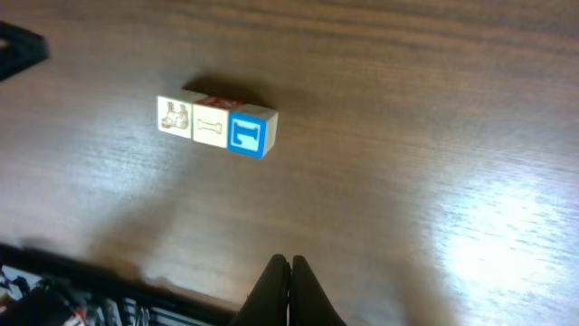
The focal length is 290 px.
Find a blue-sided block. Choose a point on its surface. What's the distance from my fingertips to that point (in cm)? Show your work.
Where the fingertips would meet: pixel (286, 269), depth ≈ 9.5 cm
Blue-sided block: pixel (246, 141), depth ≈ 22.1 cm
Forward = object depth − fingertip depth = 22.1 − 9.5 = 12.6 cm
Right of the fingertips ≈ -3.0 cm
Down from the fingertips ≈ -5.0 cm
Straight-line distance = √(forward² + right² + down²) = √(12.6² + (-3.0)² + (-5.0)²) = 13.9 cm
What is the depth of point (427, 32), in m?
0.189
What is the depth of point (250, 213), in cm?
28.7
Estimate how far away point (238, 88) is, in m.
0.239
